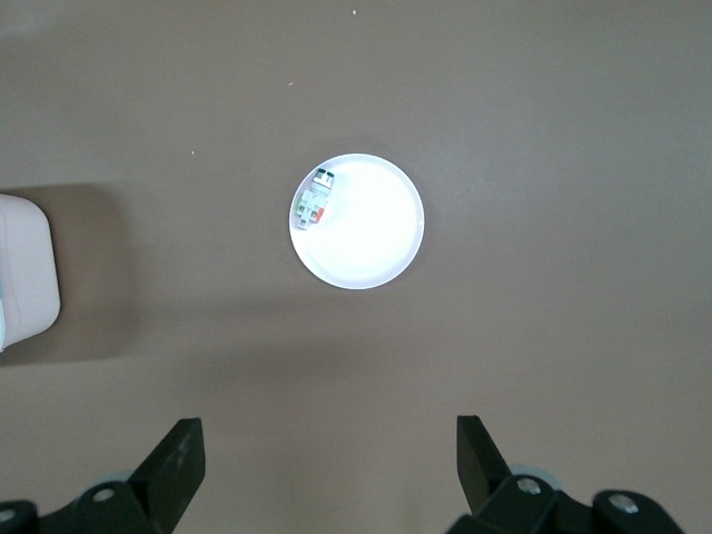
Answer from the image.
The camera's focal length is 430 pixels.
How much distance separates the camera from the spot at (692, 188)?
Its depth is about 23.0 inches.

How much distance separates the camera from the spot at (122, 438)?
Its depth is about 25.3 inches.

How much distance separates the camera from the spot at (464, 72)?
Its depth is about 22.9 inches.

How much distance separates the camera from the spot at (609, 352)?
Its depth is about 23.9 inches.

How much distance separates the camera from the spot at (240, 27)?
Its depth is about 23.0 inches.

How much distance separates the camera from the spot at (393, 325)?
Its depth is about 24.2 inches.

